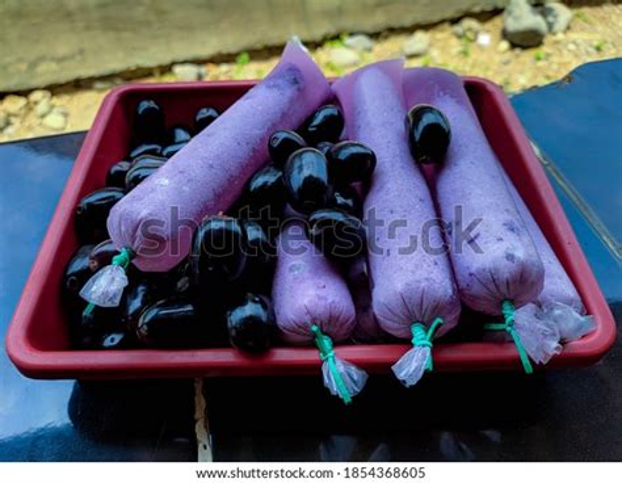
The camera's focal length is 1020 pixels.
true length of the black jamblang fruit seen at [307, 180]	1.2 inches
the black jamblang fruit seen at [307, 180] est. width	0.8 inches
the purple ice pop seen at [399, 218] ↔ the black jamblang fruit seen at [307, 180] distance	1.8 inches
